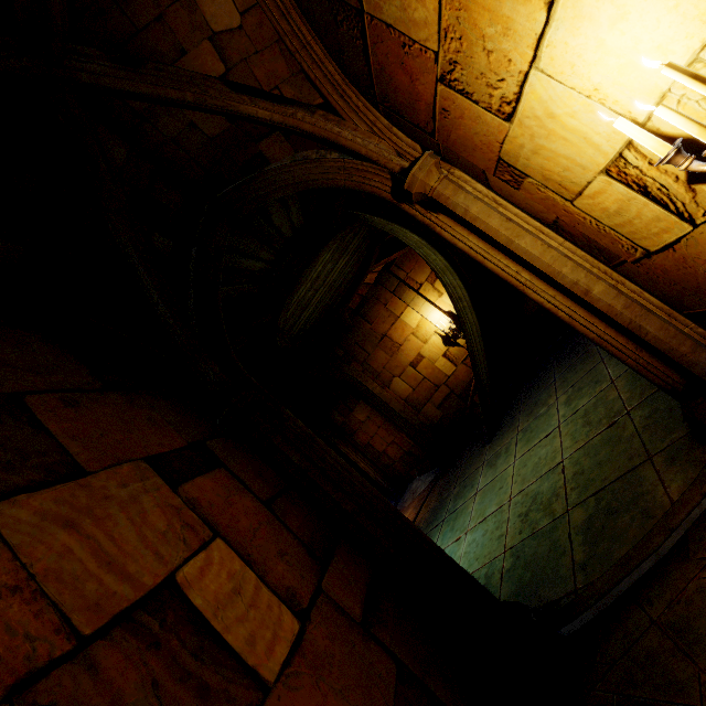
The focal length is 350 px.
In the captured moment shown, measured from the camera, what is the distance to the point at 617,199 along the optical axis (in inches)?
91.0

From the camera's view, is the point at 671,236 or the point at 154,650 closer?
the point at 154,650

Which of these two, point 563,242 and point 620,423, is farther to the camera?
point 620,423

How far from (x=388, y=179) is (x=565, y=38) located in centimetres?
214

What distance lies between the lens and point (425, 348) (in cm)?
1201

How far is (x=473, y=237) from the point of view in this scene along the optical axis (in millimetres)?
3537

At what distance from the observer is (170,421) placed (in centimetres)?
299

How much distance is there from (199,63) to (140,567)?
3.70 m

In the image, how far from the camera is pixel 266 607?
6.77 ft

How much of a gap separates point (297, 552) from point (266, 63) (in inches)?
164

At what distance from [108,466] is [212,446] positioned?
3.25 feet

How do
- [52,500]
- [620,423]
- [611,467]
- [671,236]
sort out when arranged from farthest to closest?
[620,423] → [611,467] → [671,236] → [52,500]

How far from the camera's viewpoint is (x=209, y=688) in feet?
4.97

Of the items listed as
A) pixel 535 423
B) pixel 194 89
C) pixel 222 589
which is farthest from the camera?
pixel 535 423

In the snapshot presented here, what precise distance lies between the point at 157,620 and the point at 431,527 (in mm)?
7659

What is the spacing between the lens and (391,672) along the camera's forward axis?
7.50 feet

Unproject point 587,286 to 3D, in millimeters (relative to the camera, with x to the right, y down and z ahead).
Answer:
(1999, -569, 3010)

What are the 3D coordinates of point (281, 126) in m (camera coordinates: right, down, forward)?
(-0.70, -2.23, 3.47)

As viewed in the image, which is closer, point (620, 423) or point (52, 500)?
point (52, 500)

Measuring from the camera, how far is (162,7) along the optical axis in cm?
266

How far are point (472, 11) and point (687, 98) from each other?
115cm

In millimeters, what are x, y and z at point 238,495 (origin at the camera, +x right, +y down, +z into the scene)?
(-895, 1119, 2766)

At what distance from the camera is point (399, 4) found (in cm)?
218
